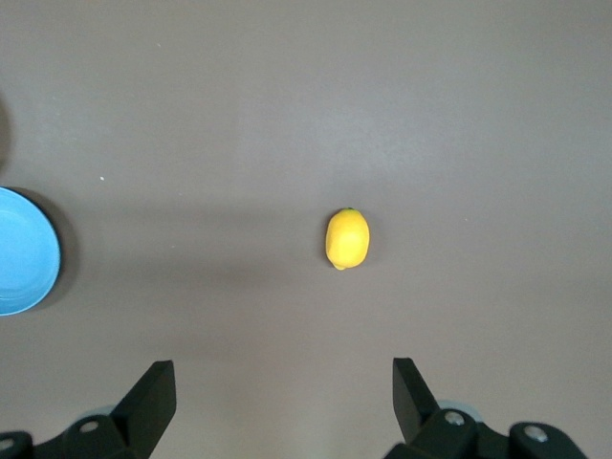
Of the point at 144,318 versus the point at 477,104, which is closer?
the point at 477,104

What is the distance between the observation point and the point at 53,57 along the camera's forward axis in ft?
1.711

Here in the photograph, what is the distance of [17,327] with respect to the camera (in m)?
0.587

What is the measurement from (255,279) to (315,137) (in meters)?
0.238

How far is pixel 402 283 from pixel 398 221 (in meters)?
0.101

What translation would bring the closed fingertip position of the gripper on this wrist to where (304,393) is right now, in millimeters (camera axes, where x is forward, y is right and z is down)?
(456, 4, 213)

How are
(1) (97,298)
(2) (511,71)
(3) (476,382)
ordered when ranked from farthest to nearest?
(3) (476,382)
(1) (97,298)
(2) (511,71)

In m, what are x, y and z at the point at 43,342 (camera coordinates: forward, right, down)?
(0.593, -0.429, 0.181)

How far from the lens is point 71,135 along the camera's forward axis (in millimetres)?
540

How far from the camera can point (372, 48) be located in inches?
20.90

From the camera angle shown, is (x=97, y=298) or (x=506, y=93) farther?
(x=97, y=298)

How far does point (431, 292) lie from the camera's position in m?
0.595

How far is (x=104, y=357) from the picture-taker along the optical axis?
60.0 cm

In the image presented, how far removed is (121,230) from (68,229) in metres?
0.082

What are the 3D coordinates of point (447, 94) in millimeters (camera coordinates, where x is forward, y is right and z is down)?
(544, 205, -203)

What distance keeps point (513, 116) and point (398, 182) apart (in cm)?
19.9

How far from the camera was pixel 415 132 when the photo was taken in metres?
0.552

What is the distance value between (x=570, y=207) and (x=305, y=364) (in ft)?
1.616

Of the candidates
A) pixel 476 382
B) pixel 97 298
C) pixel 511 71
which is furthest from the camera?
pixel 476 382

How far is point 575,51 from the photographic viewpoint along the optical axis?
0.538 meters

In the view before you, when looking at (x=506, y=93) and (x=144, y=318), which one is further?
(x=144, y=318)

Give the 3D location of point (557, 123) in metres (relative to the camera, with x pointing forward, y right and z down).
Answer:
(0.555, 0.378, -0.163)

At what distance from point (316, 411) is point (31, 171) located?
58.9 centimetres

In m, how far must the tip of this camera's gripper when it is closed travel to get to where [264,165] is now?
0.425

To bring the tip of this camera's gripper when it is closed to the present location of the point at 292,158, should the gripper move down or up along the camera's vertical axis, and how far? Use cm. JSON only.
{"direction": "up", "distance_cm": 16.9}

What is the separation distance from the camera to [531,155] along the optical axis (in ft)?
1.846

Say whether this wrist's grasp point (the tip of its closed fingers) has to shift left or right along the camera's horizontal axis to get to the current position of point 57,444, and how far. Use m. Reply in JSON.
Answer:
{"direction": "left", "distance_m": 0.059}
